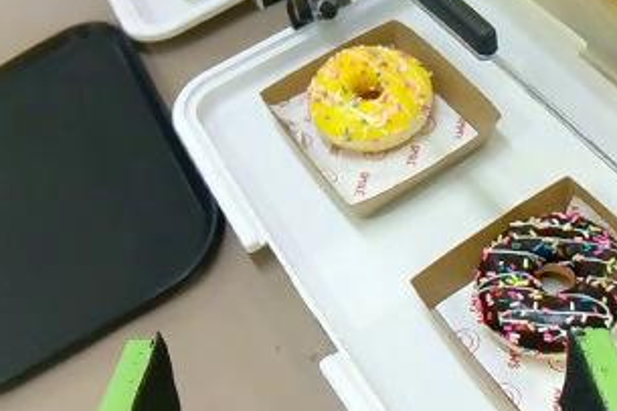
**Question:** Can you tell how far the yellow donut at (371, 92) is from the camera?
**Answer:** The yellow donut at (371, 92) has a depth from the camera of 57.6 cm.

**Question:** Which is closer: the black tray, the dark sprinkled donut at (561, 243)?
**Answer:** Looking at the black tray and the dark sprinkled donut at (561, 243), what sits nearer the lens is the dark sprinkled donut.

**Question:** How wide is the yellow donut at (371, 92), for grasping purposes?
**Answer:** From the image, the width of the yellow donut at (371, 92) is estimated at 9.5 cm.

